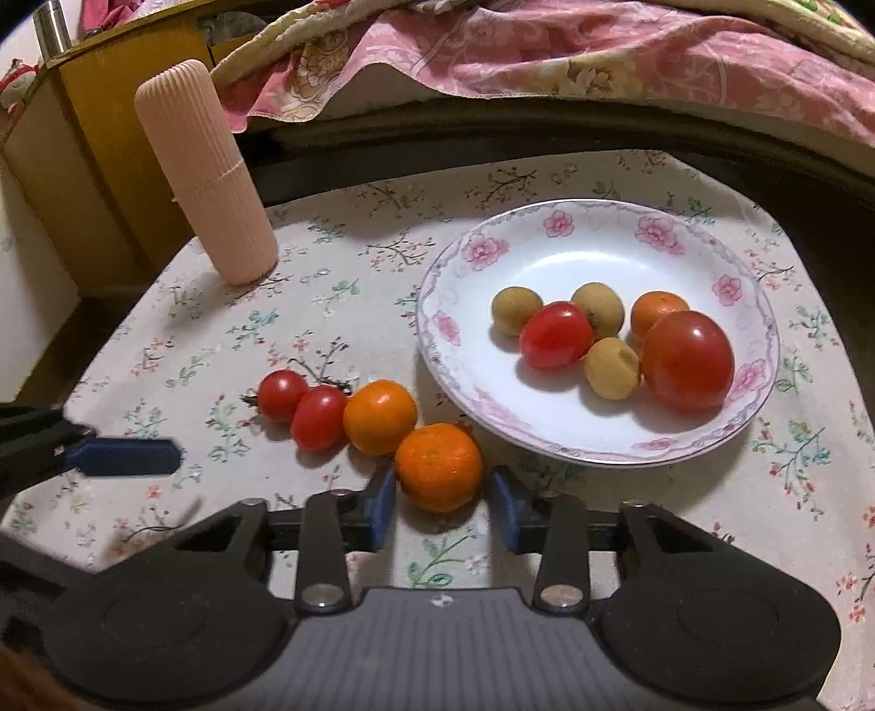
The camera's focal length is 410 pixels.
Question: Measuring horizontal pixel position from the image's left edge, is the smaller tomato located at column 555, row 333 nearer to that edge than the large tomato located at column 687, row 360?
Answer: yes

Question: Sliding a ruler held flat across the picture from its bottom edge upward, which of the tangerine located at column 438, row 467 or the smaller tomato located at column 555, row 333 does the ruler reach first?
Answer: the tangerine

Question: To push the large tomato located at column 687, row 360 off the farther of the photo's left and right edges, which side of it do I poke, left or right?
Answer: right

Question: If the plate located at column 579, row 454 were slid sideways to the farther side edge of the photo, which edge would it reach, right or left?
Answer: left

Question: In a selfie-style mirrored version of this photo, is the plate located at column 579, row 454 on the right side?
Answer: no

